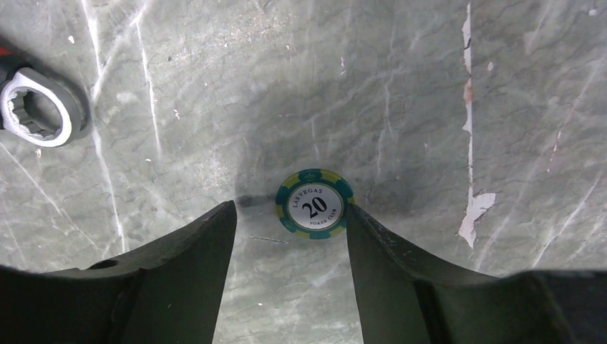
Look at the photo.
(1) More than 0.09 m between the camera and the flat-lying green chip at x=314, y=204? Yes or no?
Solution: yes
(2) Compute the depth of pixel x=494, y=91 in camera coordinates.
Solution: around 0.126 m
(3) Out of pixel x=413, y=59 and pixel x=115, y=269, which is closer in?
Solution: pixel x=115, y=269
(4) How far does pixel x=311, y=89 lie from the point of view of this shot?
Solution: around 0.130 m
